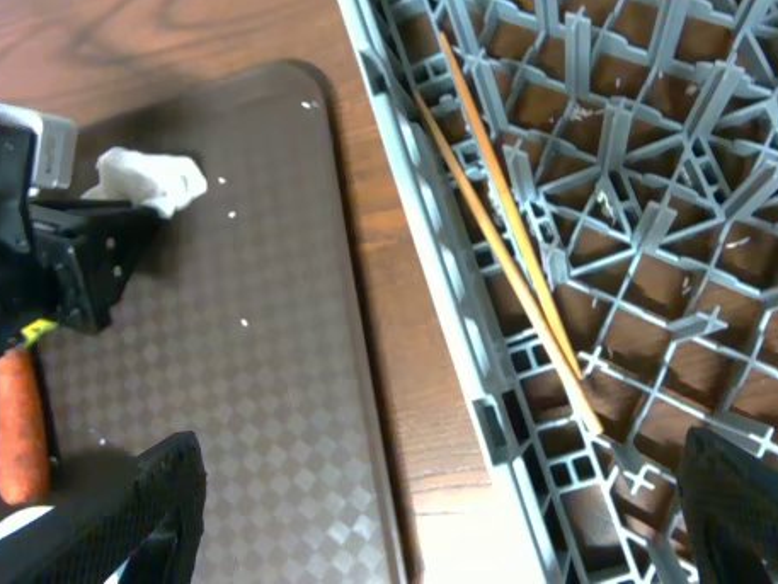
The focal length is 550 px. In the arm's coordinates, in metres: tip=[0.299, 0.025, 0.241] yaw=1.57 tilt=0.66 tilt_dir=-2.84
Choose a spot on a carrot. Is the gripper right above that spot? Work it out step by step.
Carrot: at (21, 429)
Going straight down, the gripper lands at: (541, 414)
Gap right in the image ≈ -0.365 m
Gap up in the image ≈ -0.016 m
Image right, in the arm's axes = (cos(yaw), sin(yaw)) = (cos(1.57), sin(1.57)) = (0.001, 1.000)
Image up, in the arm's axes = (-sin(yaw), cos(yaw)) = (-1.000, 0.001)
Move = gap right × image right + gap up × image up = -0.365 × (0.001, 1.000) + (-0.016) × (-1.000, 0.001) = (0.016, -0.365) m
New position = tip + move = (0.299, 0.025) + (0.016, -0.365) = (0.315, -0.340) m
Distance to move = √(0.016² + (-0.365)²) = 0.365 m
Lined up (within 0.02 m)? 0.365 ≥ 0.02, so no
